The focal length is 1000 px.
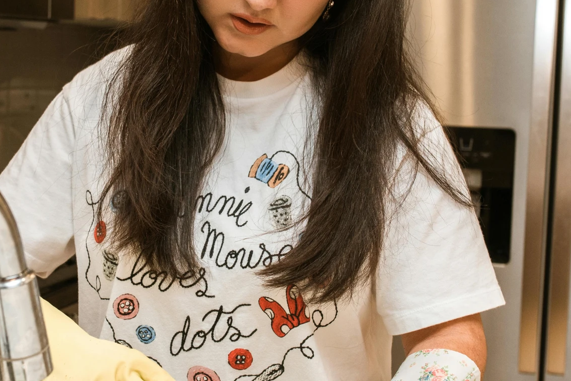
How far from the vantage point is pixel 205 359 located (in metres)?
1.04

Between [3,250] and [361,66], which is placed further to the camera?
[361,66]

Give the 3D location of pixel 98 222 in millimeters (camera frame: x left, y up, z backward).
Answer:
(200, -34, -1058)

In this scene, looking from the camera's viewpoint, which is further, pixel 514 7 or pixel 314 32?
pixel 514 7

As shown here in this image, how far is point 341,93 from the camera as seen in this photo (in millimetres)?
1049

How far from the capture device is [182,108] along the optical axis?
3.44 feet

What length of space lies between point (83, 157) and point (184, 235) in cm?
15

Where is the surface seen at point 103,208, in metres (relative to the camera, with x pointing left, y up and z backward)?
(0.19, -0.02, -1.05)

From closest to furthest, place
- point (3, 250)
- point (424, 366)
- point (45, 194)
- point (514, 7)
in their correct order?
1. point (3, 250)
2. point (424, 366)
3. point (45, 194)
4. point (514, 7)

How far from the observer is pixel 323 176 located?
3.35 ft

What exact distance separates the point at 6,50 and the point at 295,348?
1665 mm

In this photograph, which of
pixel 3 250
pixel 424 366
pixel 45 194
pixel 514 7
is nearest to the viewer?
pixel 3 250

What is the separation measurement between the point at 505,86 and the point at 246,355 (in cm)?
103

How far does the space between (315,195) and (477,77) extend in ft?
3.15

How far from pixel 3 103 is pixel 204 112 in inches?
60.1

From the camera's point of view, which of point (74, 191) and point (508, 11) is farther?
point (508, 11)

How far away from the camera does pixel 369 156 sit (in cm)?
102

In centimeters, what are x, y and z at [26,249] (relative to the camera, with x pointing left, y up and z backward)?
(29, -7, -110)

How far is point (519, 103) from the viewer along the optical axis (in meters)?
1.89

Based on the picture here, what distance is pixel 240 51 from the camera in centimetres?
100

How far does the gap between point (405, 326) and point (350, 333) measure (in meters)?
0.09

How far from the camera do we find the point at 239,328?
1.03m

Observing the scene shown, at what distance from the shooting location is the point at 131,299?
104 centimetres
